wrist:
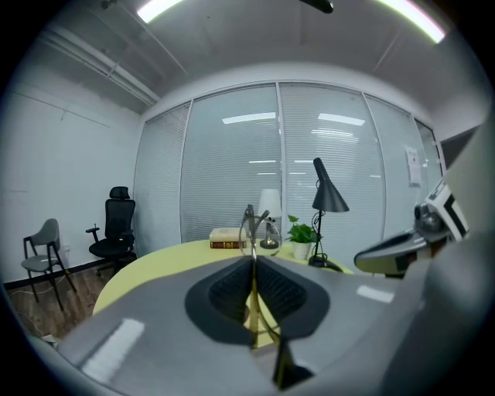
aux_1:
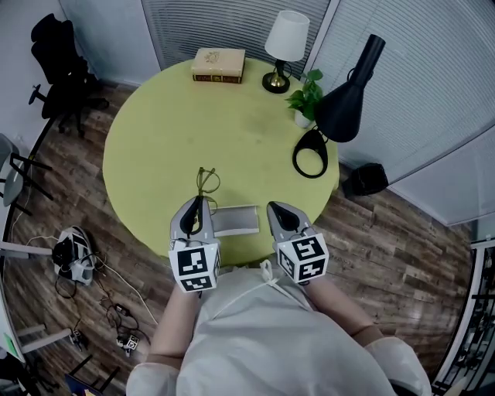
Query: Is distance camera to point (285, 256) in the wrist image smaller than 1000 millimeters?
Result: Yes
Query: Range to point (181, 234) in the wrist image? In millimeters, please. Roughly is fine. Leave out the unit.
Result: 1176
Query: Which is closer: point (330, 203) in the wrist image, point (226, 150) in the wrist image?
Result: point (330, 203) in the wrist image
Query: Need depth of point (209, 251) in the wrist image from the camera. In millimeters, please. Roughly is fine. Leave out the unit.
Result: 621
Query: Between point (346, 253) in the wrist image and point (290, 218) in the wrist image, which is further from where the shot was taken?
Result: point (346, 253) in the wrist image
